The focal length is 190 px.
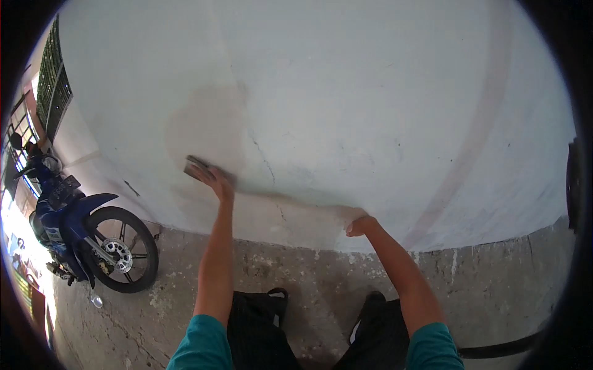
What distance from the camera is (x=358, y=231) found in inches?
20.44

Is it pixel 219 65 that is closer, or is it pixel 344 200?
pixel 219 65

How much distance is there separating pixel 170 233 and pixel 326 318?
3.509ft

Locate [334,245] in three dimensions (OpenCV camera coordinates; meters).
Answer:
(0.184, 0.256, 0.783)

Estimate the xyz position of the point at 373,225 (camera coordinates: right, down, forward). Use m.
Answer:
(0.221, 0.106, 0.470)

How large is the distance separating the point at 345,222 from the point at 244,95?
19.52 inches

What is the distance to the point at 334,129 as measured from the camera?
0.358 m

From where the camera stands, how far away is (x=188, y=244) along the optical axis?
958 mm

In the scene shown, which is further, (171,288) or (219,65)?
(171,288)

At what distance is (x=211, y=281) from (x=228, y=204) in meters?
0.205

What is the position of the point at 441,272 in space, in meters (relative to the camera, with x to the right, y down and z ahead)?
(0.744, 0.431, 0.649)

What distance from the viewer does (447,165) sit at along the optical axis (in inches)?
13.81

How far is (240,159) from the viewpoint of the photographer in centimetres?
47.2

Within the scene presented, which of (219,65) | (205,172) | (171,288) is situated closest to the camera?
(219,65)

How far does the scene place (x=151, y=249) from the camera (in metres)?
0.798

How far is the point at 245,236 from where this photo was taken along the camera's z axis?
865 millimetres

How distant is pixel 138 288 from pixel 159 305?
21.3cm

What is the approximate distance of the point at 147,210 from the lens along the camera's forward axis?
915mm

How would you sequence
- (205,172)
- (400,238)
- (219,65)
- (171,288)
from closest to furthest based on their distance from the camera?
1. (219,65)
2. (205,172)
3. (400,238)
4. (171,288)

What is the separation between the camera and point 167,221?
38.54 inches

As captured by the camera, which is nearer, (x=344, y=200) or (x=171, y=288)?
(x=344, y=200)

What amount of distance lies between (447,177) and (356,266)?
1.857 feet

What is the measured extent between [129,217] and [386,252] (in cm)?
114.9
